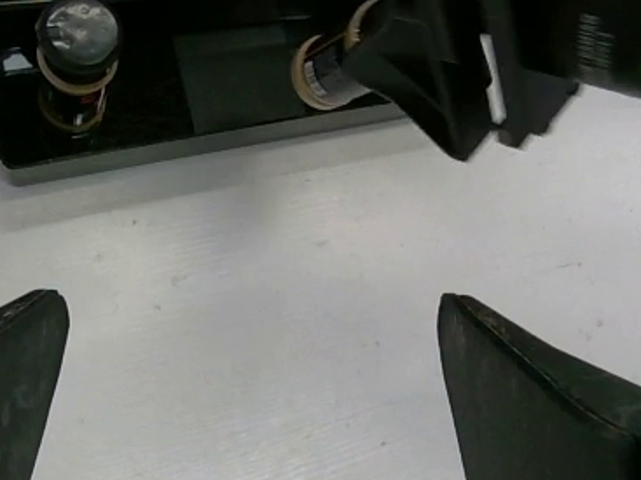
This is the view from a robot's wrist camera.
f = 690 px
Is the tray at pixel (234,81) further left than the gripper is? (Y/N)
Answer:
Y
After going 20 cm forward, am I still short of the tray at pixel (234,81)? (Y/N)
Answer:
Y
